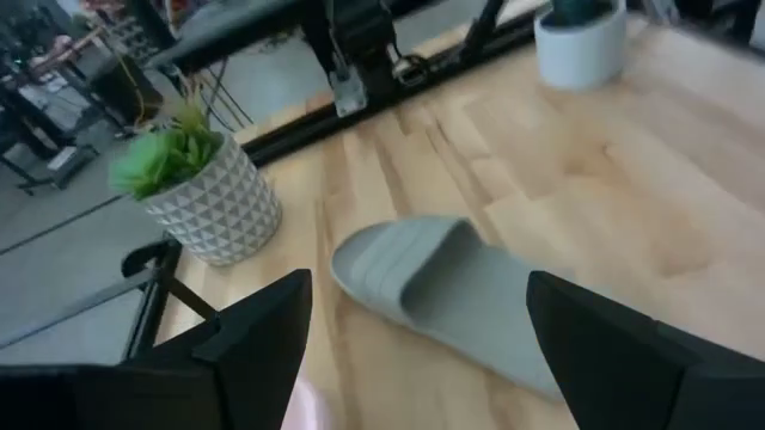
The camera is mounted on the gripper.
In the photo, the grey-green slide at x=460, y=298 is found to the right of the gripper.
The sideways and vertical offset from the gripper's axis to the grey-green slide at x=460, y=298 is 5.0 cm right and 11.1 cm down.
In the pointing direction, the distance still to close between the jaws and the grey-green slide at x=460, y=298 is 17.7 cm.
